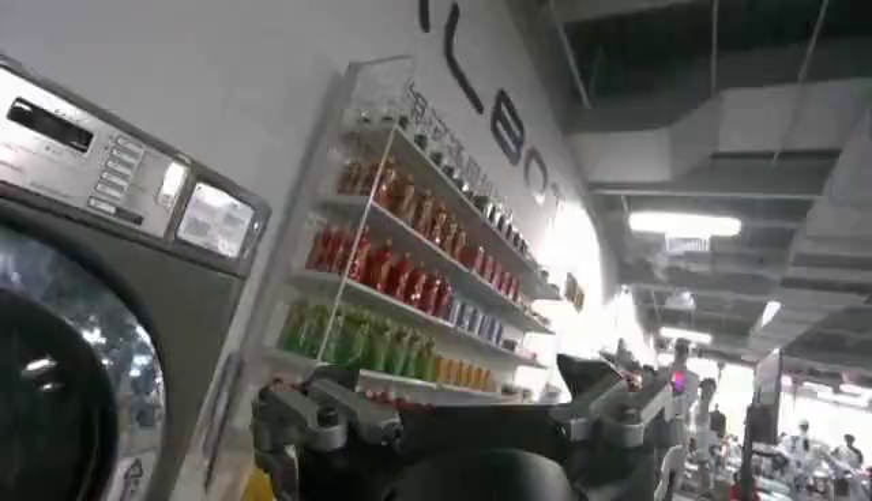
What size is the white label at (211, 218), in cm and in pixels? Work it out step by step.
Physical size ≈ 9.8 cm
Edge pixels: (186, 208), (246, 233)
Size in the image = √((246 - 186)² + (233 - 208)²) = 65 px
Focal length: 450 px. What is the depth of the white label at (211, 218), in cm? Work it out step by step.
Depth = focal length · physical size / size in the image = 450 · 9.8 / 65 = 67.8 cm
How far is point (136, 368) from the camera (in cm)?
59.4
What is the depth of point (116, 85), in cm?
127.2
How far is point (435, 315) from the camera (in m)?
2.363
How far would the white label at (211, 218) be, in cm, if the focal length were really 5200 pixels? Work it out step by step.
Depth = focal length · physical size / size in the image = 5200 · 9.8 / 65 = 784.0 cm
